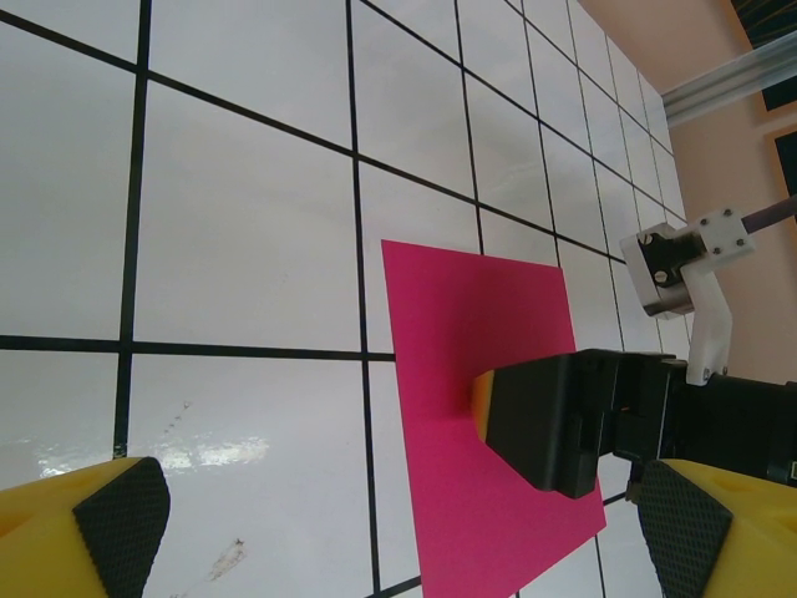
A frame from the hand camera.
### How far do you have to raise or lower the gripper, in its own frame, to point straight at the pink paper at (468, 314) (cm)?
down 6.1

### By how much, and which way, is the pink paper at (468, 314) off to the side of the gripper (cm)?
right 3.9

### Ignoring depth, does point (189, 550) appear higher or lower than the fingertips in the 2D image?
lower

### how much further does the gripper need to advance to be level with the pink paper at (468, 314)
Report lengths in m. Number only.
0.183

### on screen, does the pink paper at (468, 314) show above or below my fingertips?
above

